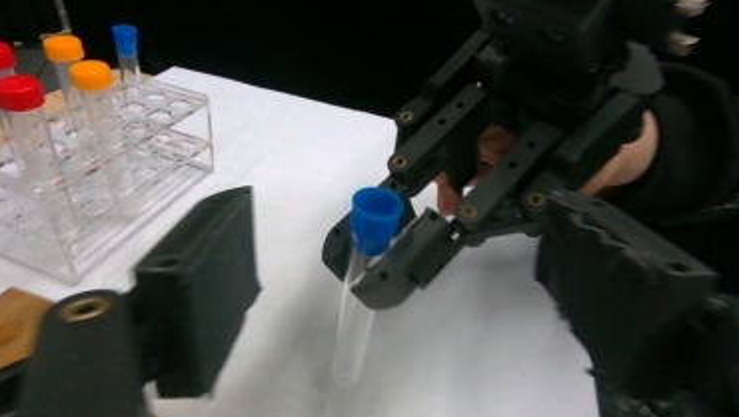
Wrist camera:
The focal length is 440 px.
[request] the depth at pixel <126, 140>?
[reply] roughly 285 mm
[request] Depth-wise, which is further back, pixel <670, 206> or pixel <678, 372>?
[reply] pixel <670, 206>
[request] Tell me the distance from the viewpoint to pixel <92, 216>.
[reply] roughly 287 mm
[request] what depth is pixel <148, 300> at
[reply] roughly 71 mm
[request] Work out how far pixel <152, 156> is from the camera's viewpoint.
[reply] roughly 373 mm
[request] Guess how far pixel <212, 164> is from the lens.
[reply] roughly 381 mm
